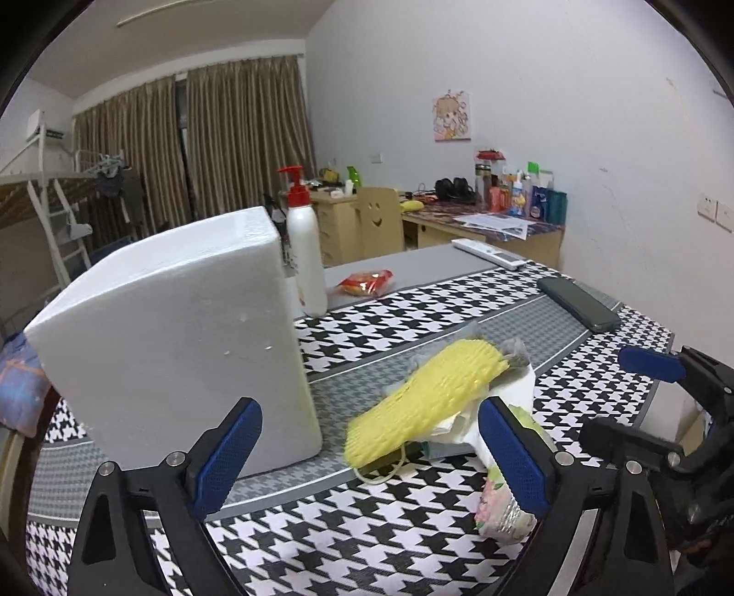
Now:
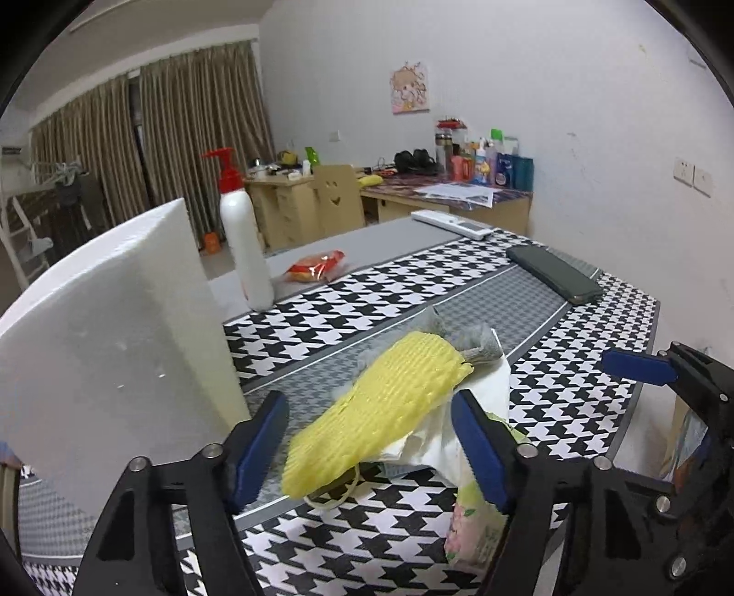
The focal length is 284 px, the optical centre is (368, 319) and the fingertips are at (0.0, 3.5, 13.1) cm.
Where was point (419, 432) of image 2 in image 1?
[465, 413]
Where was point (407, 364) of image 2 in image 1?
[454, 364]
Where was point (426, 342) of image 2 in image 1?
[471, 346]
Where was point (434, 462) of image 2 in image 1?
[473, 442]
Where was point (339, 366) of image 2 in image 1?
[389, 369]
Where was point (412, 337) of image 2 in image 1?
[459, 343]
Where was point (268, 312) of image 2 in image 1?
[322, 318]
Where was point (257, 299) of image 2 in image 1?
[313, 306]
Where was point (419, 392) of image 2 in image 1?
[467, 381]
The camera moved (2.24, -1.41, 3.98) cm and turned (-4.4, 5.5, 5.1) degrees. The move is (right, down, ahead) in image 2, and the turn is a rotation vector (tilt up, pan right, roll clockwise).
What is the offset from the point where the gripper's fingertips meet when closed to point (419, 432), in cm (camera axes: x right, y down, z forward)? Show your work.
Same point in image 1: (465, 413)
Lens distortion: small
Corrected for the turn = (465, 413) rotated by (4.4, -5.5, -5.1) degrees = (440, 380)
Disparity in y = 380 - 432 = -52 px
Pixels from centre = 380 - 319 = 61 px
Depth = (focal length * move down - pixels from centre * move ahead) / disparity = (284 * (-1.41) - 61 * 3.98) / (-52) = (-400.44 - 242.78) / (-52) = -643.22 / (-52) = 12.4 cm
Right of the camera ≈ 2.4 cm
Down from the camera ≈ 5.3 cm
Offset = (right, down, depth) - fingertips = (2.4, 5.3, 12.4) - (0.0, 3.5, 13.1) = (2.4, 1.8, -0.7) cm
Is that point where the fingertips would close? maybe
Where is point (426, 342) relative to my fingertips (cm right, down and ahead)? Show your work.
Same point in image 1: (471, 346)
Lens distortion: small
Corrected for the turn = (471, 346) rotated by (4.4, -5.5, -5.1) degrees = (442, 316)
Disparity in y = 316 - 342 = -26 px
Pixels from centre = 316 - 319 = -3 px
Depth = (focal length * move down - pixels from centre * move ahead) / disparity = (284 * (-1.41) - (-3) * 3.98) / (-26) = (-400.44 - (-11.94)) / (-26) = -388.5 / (-26) = 14.9 cm
Right of the camera = (x - centre x) * depth / focal length = (426 - 368) * 14.9 / 284 = 3.0 cm
Down from the camera = (y - centre y) * depth / focal length = (342 - 319) * 14.9 / 284 = 1.2 cm
Offset = (right, down, depth) - fingertips = (3.0, 1.2, 14.9) - (0.0, 3.5, 13.1) = (3.0, -2.3, 1.8) cm
Is that point where the fingertips would close? no
